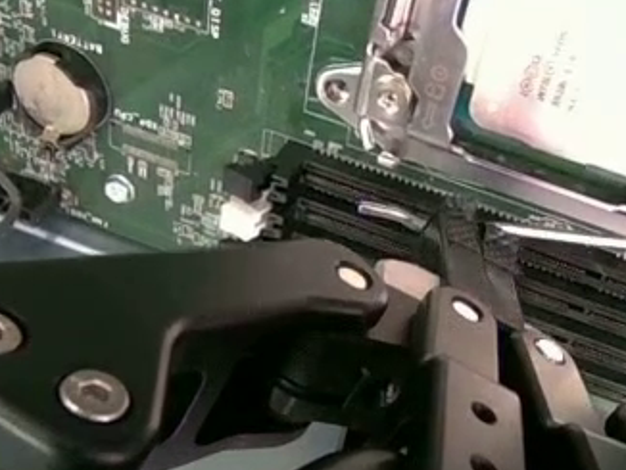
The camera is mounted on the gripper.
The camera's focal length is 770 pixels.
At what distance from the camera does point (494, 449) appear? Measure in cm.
8 cm
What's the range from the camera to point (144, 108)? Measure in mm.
187 mm
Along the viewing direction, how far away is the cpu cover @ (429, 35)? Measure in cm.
14 cm
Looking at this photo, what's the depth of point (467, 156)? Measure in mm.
156 mm
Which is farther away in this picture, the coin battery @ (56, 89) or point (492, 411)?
the coin battery @ (56, 89)
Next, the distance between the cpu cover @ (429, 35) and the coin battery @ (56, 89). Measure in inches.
4 in
